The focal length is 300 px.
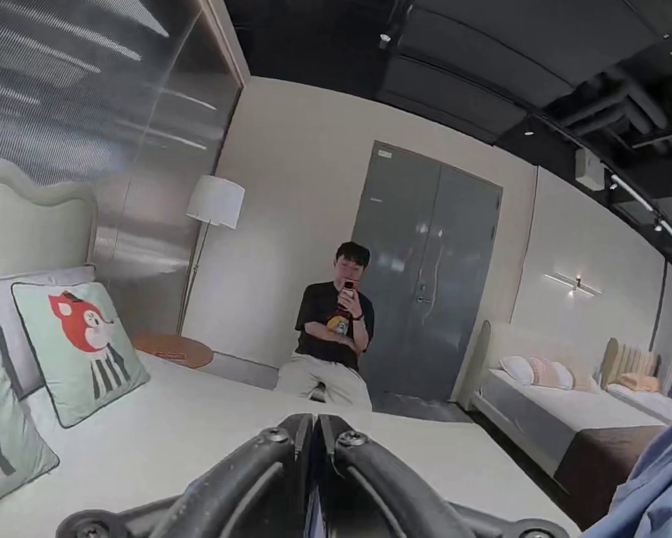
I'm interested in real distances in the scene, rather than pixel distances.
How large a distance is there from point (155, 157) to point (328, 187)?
5.010 feet

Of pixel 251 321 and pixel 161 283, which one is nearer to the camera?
pixel 161 283

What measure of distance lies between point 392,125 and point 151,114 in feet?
7.057

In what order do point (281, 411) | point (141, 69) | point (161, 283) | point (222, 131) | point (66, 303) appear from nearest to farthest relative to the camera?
point (66, 303)
point (281, 411)
point (141, 69)
point (161, 283)
point (222, 131)

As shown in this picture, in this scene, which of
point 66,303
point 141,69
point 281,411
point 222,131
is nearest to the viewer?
point 66,303

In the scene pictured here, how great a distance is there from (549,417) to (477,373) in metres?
1.087

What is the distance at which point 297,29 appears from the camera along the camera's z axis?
2.638 m

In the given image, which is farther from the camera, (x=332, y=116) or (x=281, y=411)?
(x=332, y=116)

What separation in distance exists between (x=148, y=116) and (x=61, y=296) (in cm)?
122.9

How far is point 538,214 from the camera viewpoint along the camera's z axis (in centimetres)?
286.8

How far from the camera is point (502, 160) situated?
284.2cm

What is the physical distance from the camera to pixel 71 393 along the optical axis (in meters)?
0.533

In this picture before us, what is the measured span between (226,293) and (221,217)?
92.9 centimetres

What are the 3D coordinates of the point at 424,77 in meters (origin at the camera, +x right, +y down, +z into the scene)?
(0.753, -1.625, 2.175)

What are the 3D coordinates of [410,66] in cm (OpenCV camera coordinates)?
(61.8, -166.3, 208.5)

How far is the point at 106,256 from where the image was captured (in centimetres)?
128.1

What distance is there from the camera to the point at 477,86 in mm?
2021

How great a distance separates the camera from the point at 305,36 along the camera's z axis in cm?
264.5

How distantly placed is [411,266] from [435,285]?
30.4cm

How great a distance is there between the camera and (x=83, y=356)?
24.15 inches

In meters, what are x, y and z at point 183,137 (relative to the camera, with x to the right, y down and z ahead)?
(-1.064, -0.956, 1.848)

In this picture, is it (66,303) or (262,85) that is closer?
(66,303)

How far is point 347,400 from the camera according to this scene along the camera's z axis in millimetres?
1337
